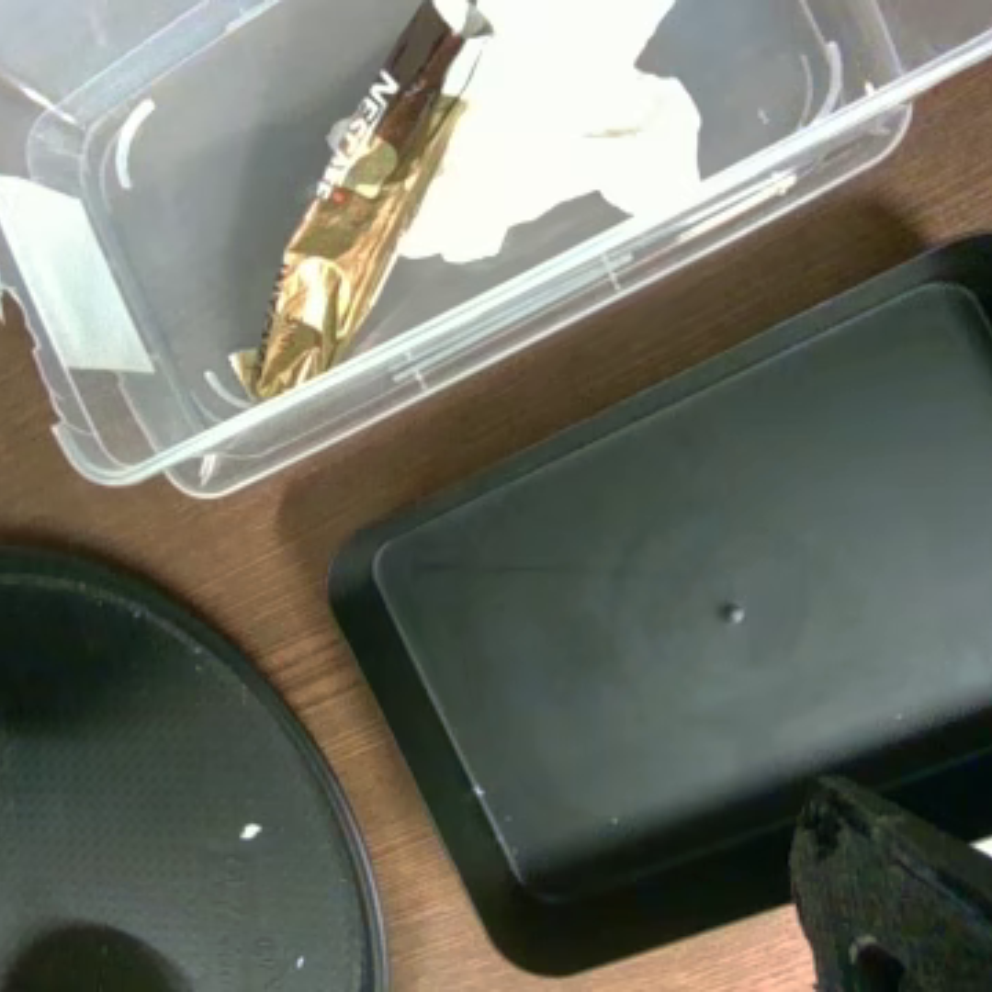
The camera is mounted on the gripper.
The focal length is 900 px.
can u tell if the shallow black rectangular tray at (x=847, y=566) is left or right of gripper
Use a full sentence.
To center on the shallow black rectangular tray at (x=847, y=566), the arm must translate right.
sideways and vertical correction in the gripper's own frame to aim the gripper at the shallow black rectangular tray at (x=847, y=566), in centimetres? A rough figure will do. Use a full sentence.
To center the shallow black rectangular tray at (x=847, y=566) on the tool axis, the gripper moves 18cm right and 9cm down.
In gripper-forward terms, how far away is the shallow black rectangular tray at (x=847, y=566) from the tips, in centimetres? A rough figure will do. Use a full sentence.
Along the gripper's pointing direction, the shallow black rectangular tray at (x=847, y=566) lies ahead of the fingertips by 22cm.
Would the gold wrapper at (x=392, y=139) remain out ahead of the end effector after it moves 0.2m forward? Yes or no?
Yes.
